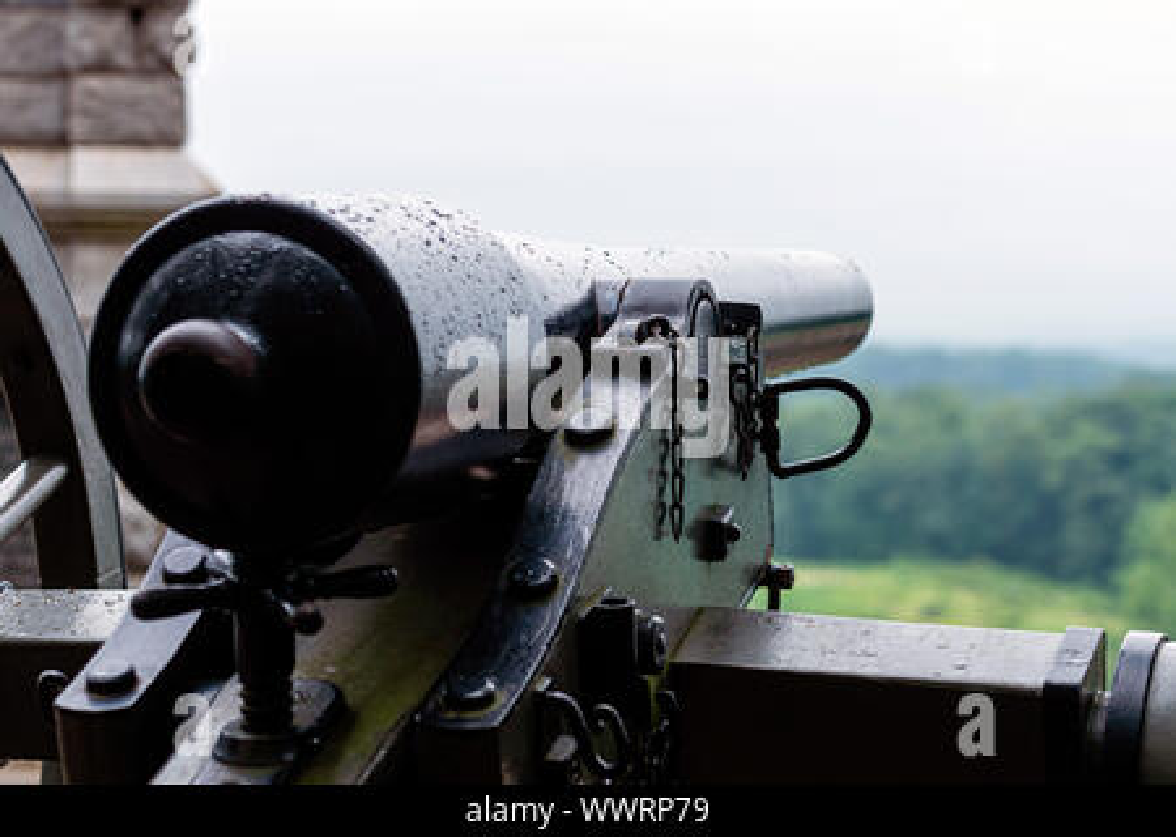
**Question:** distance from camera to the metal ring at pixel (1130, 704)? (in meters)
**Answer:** 2.850 m.

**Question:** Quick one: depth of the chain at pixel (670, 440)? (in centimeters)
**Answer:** 312.4 cm.

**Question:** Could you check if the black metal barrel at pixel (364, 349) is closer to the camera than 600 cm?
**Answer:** Yes.

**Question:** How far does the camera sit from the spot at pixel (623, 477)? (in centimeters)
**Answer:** 294.9 cm.

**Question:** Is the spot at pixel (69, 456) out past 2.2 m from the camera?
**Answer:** Yes.

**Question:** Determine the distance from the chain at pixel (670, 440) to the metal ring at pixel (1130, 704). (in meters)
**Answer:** 0.649 m.

